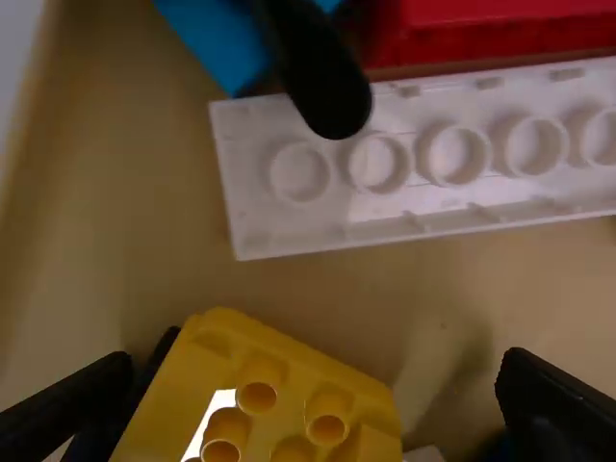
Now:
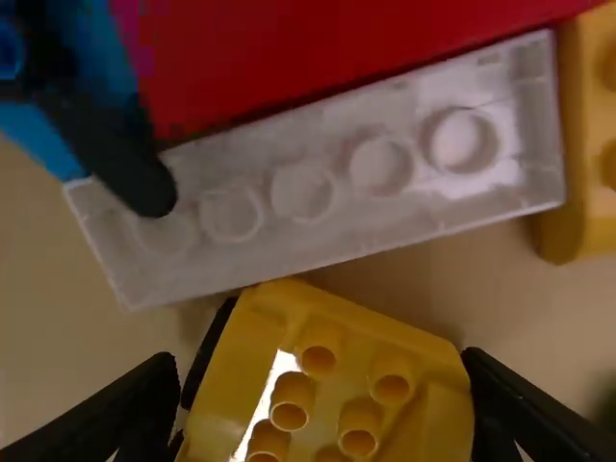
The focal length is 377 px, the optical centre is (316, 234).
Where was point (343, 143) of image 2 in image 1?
[506, 116]
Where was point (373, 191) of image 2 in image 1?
[521, 166]
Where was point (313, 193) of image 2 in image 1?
[466, 159]
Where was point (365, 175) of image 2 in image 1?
[518, 150]
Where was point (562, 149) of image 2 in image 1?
out of view
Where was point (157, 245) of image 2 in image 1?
[293, 185]
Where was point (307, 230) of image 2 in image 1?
[449, 194]
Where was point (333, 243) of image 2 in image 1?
[468, 211]
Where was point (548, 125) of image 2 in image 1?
out of view
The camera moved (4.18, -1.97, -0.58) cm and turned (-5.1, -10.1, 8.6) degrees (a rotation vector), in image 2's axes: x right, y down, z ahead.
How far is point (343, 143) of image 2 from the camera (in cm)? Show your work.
Same point in image 1: (506, 116)
Lens distortion: small
Corrected for the turn = (506, 116) rotated by (5.1, 10.1, -8.6) degrees = (581, 25)
Shift in x = 581 - 343 = 238 px
Pixels from centre = 581 - 316 = 265 px
Depth = (focal length * move right - pixels from centre * move ahead) / shift = (377 * 4.18 - 265 * (-0.58)) / 238 = (1575.86 - (-153.7)) / 238 = 1729.56 / 238 = 7.3 cm
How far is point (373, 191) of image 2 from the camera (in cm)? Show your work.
Same point in image 1: (521, 166)
Lens distortion: small
Corrected for the turn = (521, 166) rotated by (5.1, 10.1, -8.6) degrees = (606, 80)
Shift in x = 606 - 373 = 233 px
Pixels from centre = 606 - 316 = 290 px
Depth = (focal length * move right - pixels from centre * move ahead) / shift = (377 * 4.18 - 290 * (-0.58)) / 233 = (1575.86 - (-168.2)) / 233 = 1744.06 / 233 = 7.5 cm
